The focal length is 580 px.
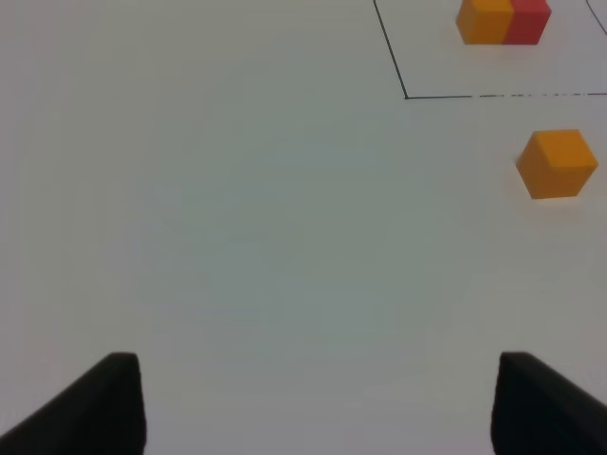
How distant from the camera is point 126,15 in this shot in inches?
20.39

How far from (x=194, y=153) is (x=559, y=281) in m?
0.25

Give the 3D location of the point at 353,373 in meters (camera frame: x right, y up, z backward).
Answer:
(0.026, -0.077, -0.296)

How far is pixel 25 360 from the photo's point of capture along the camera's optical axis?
0.963 ft

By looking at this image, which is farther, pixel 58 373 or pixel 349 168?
pixel 349 168

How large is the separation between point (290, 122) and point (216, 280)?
0.15 meters

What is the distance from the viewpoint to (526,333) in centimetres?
31.7

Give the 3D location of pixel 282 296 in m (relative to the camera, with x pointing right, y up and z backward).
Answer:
(-0.012, -0.041, -0.326)

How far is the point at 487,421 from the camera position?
0.28 meters

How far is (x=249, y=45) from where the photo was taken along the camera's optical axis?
0.49m

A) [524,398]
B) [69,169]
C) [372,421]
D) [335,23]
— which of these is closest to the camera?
[524,398]

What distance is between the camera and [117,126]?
418mm

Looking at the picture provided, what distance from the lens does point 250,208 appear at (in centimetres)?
37.0

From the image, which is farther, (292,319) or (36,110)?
(36,110)

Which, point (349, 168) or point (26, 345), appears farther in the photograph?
point (349, 168)

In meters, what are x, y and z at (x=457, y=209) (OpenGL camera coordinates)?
(0.101, 0.010, -0.377)

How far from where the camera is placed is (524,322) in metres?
0.32

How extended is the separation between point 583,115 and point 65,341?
397mm

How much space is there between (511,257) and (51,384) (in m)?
0.27

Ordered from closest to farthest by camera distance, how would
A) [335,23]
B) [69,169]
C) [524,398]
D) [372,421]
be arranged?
[524,398] < [372,421] < [69,169] < [335,23]

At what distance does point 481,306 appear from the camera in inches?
12.88

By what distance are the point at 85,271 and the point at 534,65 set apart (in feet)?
1.28
